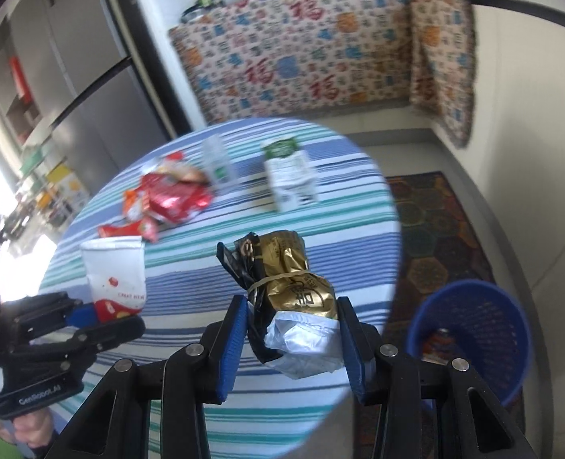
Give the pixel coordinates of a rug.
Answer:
(435, 231)
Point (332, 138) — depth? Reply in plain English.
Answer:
Seen from the camera, point (332, 138) lies at a depth of 34.8 cm.
